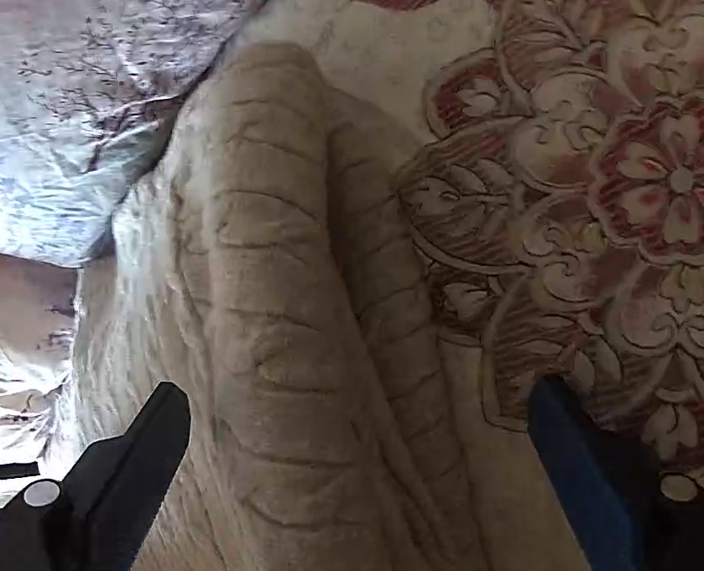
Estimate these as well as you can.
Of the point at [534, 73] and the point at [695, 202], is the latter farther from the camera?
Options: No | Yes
No
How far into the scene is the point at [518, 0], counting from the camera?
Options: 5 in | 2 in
5 in
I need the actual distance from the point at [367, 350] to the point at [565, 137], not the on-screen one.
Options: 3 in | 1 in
3 in
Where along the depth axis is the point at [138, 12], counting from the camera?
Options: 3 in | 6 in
6 in
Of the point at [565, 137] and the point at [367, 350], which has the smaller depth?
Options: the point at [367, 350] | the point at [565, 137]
the point at [565, 137]
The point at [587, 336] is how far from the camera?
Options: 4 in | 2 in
4 in
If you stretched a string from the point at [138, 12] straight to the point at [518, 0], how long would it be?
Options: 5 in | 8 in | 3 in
5 in
